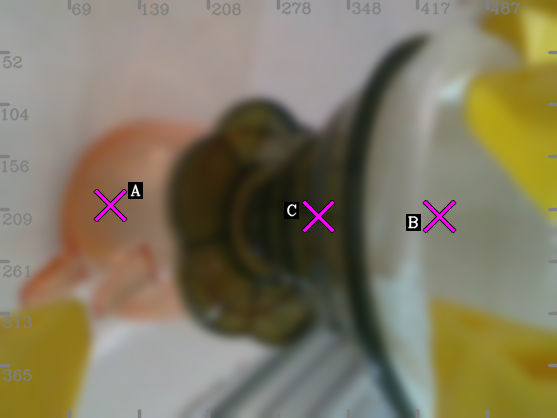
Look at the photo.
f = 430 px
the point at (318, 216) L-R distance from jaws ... 1.7 centimetres to the right
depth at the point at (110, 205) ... 21.7 centimetres
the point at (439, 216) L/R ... Right
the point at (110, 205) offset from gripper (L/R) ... 6.9 centimetres to the left
